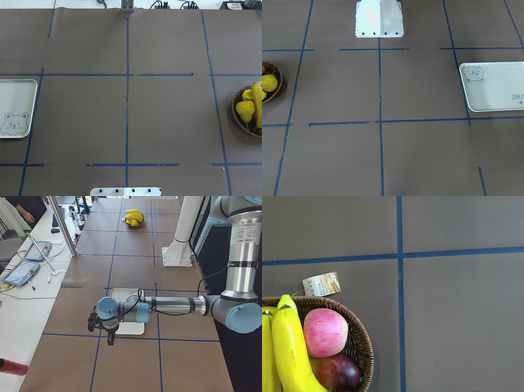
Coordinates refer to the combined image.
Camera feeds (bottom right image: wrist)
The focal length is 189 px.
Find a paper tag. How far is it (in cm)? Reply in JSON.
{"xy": [322, 284], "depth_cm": 37.5}
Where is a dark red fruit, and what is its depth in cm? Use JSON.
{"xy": [337, 371], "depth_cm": 31.6}
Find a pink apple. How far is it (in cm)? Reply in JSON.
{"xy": [325, 331], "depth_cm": 29.5}
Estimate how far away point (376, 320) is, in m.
0.371
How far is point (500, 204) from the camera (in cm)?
33.1
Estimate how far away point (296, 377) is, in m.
0.266
